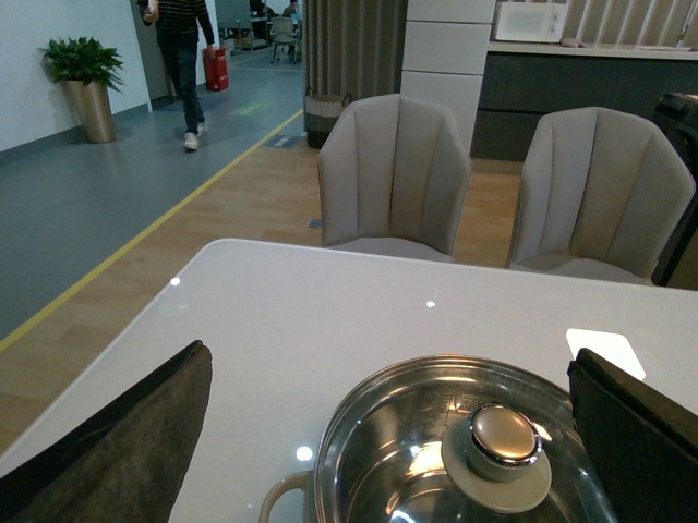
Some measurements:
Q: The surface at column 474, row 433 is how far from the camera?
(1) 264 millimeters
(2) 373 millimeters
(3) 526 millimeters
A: (1)
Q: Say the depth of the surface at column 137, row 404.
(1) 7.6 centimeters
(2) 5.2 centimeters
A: (1)
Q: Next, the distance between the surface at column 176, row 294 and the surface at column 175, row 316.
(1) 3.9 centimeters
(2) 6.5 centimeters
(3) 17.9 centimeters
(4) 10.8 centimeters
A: (2)
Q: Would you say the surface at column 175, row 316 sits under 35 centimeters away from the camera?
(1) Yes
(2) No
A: (2)
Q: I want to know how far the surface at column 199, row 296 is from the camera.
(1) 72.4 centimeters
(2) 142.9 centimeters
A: (1)
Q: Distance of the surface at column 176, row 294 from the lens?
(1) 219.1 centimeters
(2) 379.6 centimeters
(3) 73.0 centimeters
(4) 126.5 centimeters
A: (3)
